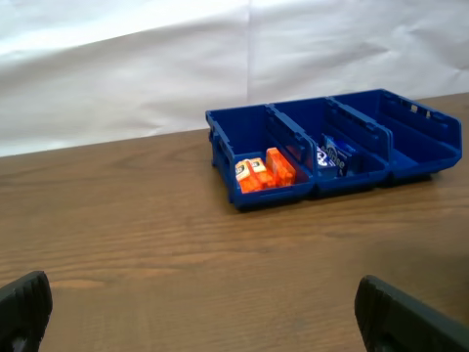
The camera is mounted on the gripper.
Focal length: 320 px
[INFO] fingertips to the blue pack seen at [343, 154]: 40 centimeters.
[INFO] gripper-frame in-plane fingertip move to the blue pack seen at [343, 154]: Right 18 centimeters and down 9 centimeters.
